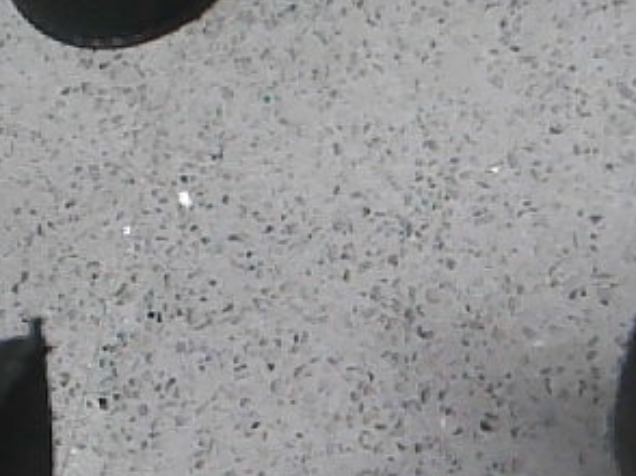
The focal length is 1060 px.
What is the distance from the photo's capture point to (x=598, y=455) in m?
0.243

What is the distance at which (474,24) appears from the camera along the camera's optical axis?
27.8 cm

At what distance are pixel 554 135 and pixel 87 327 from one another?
0.428ft

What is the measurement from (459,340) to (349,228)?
0.040m

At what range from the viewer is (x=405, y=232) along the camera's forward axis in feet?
0.877

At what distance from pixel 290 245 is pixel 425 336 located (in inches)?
1.65

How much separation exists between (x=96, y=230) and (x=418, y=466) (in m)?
0.106

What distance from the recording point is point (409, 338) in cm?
26.0

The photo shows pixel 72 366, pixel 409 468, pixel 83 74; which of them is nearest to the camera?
pixel 409 468

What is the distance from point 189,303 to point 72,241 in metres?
0.039

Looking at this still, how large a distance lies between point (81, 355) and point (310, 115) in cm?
8.6

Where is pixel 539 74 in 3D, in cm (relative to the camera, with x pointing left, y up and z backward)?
(-5.7, 4.2, -26.9)

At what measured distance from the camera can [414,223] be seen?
26.7cm

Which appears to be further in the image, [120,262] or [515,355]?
[120,262]

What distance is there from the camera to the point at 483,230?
262 millimetres

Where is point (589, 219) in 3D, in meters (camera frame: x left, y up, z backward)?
(-0.066, 0.004, -0.256)

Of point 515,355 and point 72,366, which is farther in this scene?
point 72,366

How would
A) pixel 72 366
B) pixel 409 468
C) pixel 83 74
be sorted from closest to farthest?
pixel 409 468, pixel 72 366, pixel 83 74

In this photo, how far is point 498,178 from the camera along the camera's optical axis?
0.265 meters

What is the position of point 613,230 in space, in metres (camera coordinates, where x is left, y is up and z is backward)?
(-0.071, 0.002, -0.254)

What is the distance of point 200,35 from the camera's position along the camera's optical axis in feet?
0.980

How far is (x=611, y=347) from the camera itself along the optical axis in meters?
0.247

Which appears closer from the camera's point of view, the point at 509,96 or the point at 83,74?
the point at 509,96
